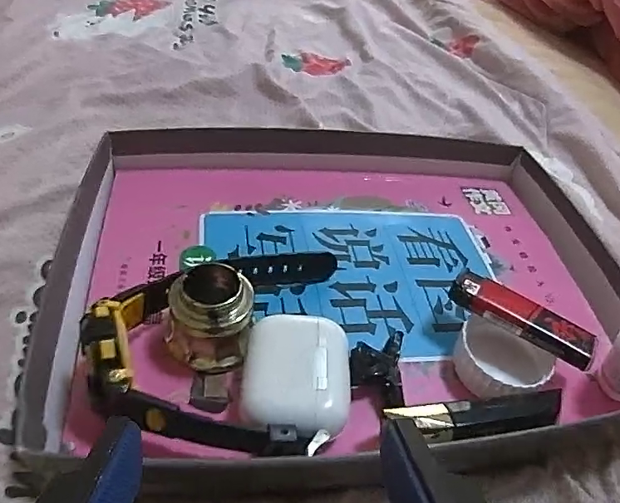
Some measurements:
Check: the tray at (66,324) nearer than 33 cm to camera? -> yes
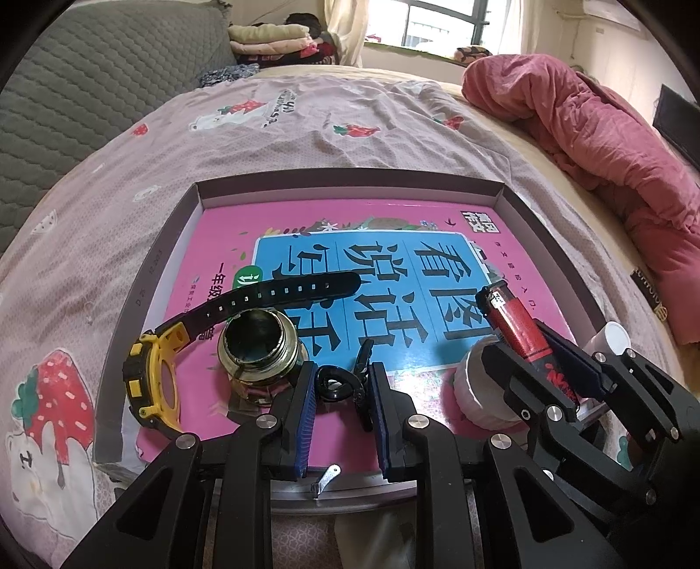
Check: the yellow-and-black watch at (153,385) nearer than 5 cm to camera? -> no
